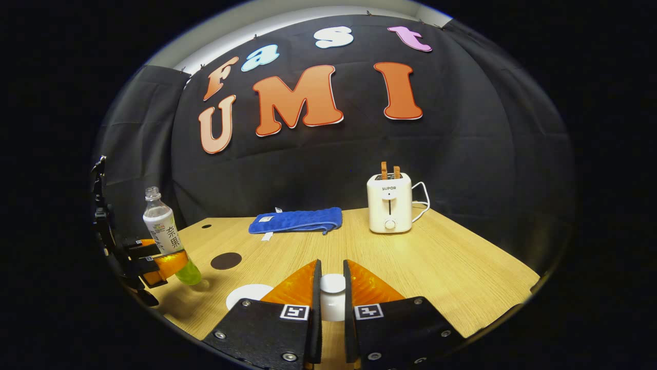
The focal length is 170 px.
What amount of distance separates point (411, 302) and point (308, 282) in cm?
7.6

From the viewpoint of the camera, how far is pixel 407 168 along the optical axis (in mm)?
589

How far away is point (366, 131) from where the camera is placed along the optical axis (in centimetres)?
57.7

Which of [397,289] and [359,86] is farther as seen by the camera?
[359,86]

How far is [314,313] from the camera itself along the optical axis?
6.8cm

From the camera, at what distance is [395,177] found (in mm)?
446

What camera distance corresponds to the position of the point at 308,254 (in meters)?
0.377

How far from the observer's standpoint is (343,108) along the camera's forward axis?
564 millimetres

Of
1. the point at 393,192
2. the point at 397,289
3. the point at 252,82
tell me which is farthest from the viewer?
the point at 252,82

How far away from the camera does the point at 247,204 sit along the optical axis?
2.412ft

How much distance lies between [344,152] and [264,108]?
1.376ft

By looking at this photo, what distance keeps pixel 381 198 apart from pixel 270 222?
16.08 inches

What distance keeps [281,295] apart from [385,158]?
0.607 meters

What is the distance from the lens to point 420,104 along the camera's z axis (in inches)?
19.28

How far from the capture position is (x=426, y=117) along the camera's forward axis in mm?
500

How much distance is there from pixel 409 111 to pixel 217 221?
108.3 cm

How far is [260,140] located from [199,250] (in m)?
0.555

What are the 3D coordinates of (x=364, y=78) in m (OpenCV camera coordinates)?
(0.142, -0.504, 0.509)

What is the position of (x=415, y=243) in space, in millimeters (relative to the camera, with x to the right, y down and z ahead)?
(205, 147, 335)

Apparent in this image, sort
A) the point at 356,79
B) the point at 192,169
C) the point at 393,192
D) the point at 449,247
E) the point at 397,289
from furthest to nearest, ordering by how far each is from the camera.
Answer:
the point at 192,169, the point at 356,79, the point at 393,192, the point at 449,247, the point at 397,289

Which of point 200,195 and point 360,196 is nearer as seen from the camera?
point 360,196

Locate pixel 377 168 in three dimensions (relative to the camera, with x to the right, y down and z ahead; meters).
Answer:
(0.186, -0.092, 0.612)

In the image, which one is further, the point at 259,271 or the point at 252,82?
the point at 252,82
